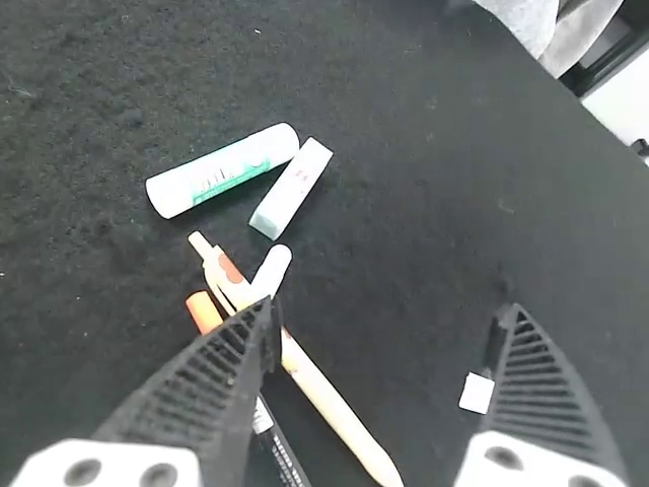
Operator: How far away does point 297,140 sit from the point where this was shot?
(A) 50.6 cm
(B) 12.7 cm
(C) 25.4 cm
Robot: (C)
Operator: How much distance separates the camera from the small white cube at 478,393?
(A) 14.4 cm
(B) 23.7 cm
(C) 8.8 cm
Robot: (B)
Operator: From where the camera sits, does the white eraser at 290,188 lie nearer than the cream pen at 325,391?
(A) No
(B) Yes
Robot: (A)
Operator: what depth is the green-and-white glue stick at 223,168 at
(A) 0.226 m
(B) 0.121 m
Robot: (A)
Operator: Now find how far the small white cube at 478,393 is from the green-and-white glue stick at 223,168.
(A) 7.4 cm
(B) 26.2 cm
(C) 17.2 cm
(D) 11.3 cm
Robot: (C)
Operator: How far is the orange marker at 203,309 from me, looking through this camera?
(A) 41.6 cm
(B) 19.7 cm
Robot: (B)
